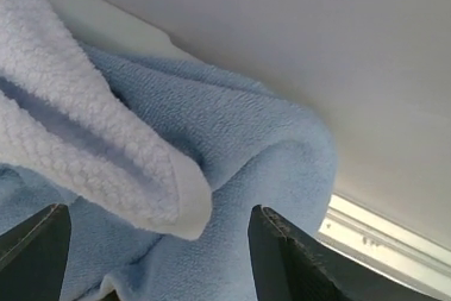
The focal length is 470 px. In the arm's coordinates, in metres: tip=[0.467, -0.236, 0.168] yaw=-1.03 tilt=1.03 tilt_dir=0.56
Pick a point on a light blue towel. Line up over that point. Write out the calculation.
Light blue towel: at (263, 150)
Spot straight below the gripper: (157, 221)
Offset right in the image ≈ 0.041 m
Offset up in the image ≈ 0.029 m
Image right, in the arm's axes = (cos(yaw), sin(yaw)) = (cos(-1.03), sin(-1.03)) = (0.515, -0.857)
Image up, in the arm's axes = (-sin(yaw), cos(yaw)) = (0.857, 0.515)
Move = offset right × image right + offset up × image up = 0.041 × (0.515, -0.857) + 0.029 × (0.857, 0.515) = (0.046, -0.020) m
Goal = tip + move = (0.467, -0.236) + (0.046, -0.020) = (0.513, -0.256) m
Distance to move = √(0.046² + (-0.020)²) = 0.050 m
Lined up to begin with (within 0.02 m)? 0.050 ≥ 0.02, so no
